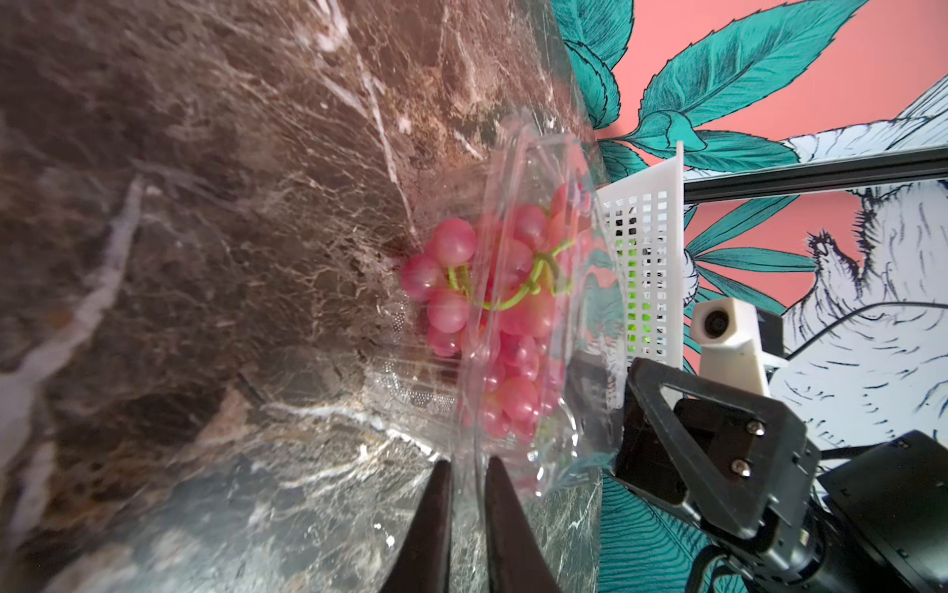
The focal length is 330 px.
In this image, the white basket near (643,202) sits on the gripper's right.
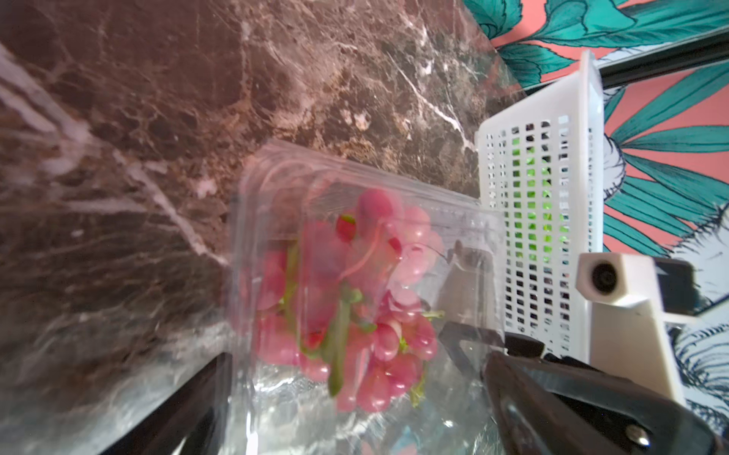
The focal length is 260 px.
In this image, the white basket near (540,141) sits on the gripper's right.
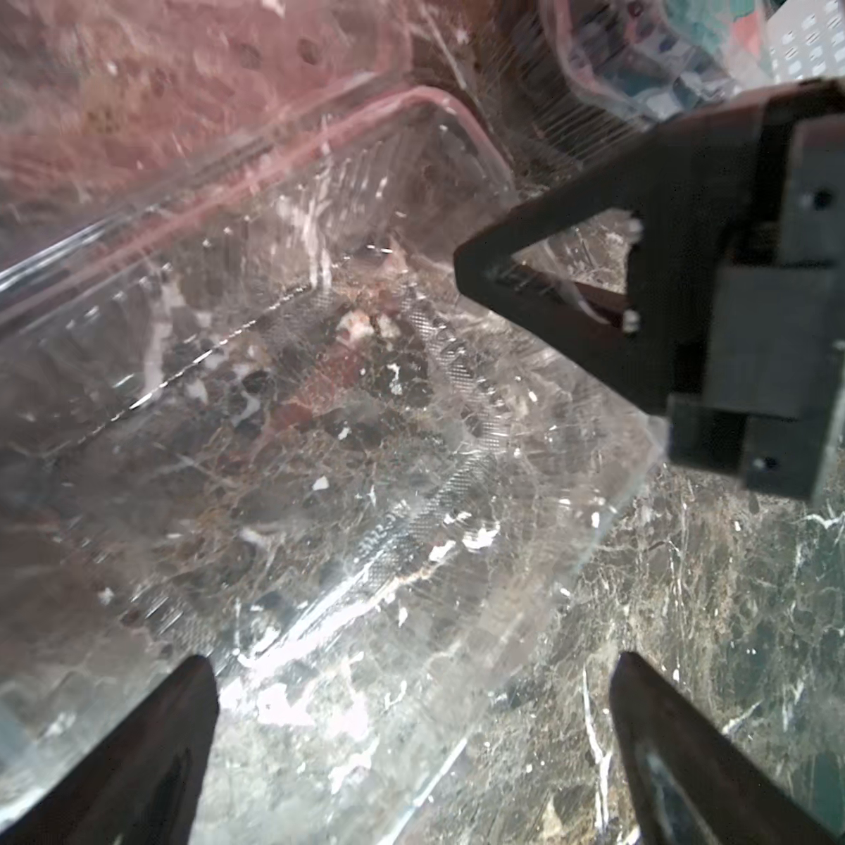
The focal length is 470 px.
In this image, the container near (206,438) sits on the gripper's left.
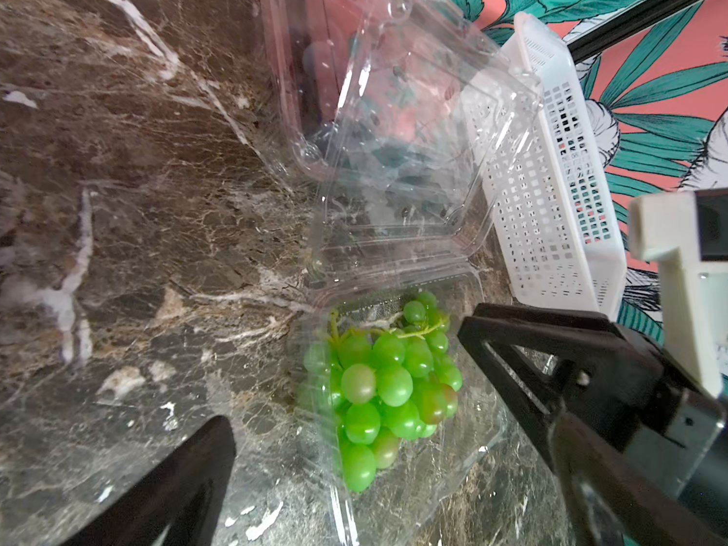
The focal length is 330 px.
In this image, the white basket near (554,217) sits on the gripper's right.
